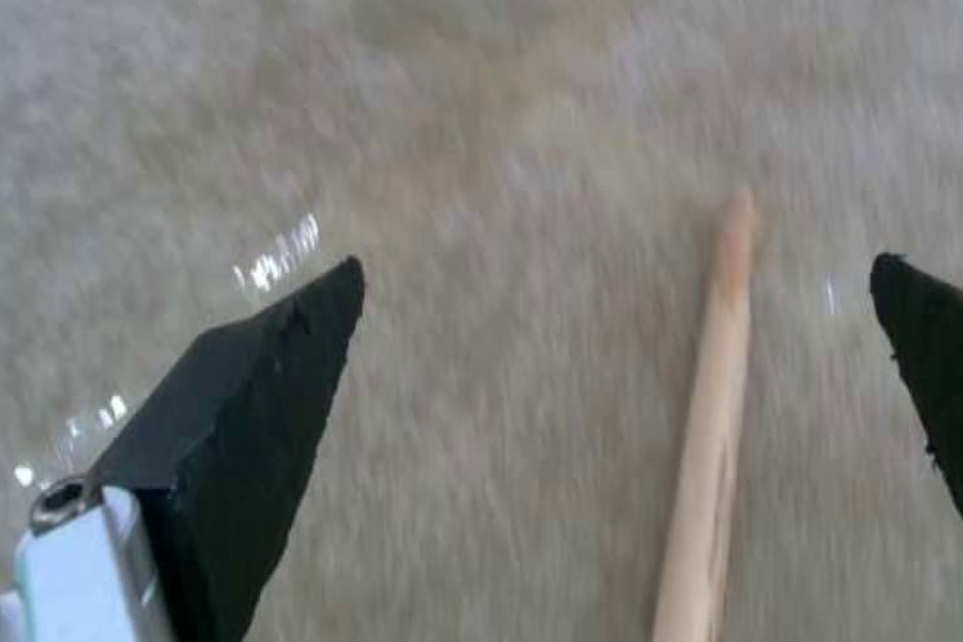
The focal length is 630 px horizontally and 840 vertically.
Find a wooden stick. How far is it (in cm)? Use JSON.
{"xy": [695, 561], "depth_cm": 17.0}
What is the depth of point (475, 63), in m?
0.279
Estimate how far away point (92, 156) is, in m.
0.224
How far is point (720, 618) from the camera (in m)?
0.163
